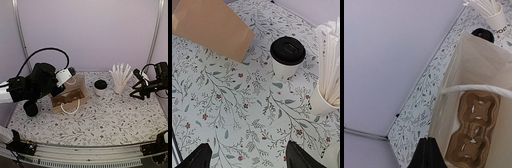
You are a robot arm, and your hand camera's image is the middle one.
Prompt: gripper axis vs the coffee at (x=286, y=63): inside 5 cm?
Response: no

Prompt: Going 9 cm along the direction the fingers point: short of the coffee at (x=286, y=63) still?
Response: yes

